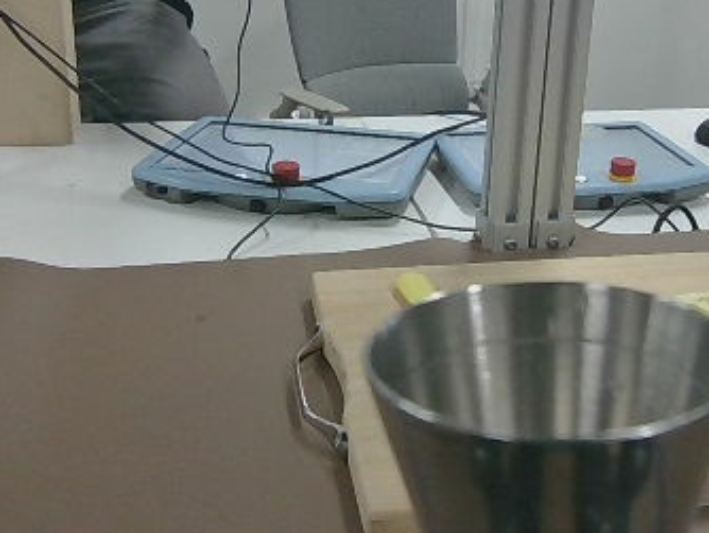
The distance between the lens and the spot at pixel (x=204, y=64) is 148.7cm.
The real-world distance between the spot at pixel (x=151, y=119) and the spot at pixel (x=43, y=268) is approximately 73.4cm.
The nearer to the camera, of the spot at pixel (x=43, y=268) and the spot at pixel (x=431, y=177), is the spot at pixel (x=43, y=268).
Looking at the spot at pixel (x=351, y=372) and the spot at pixel (x=206, y=249), what sits nearer the lens is the spot at pixel (x=351, y=372).
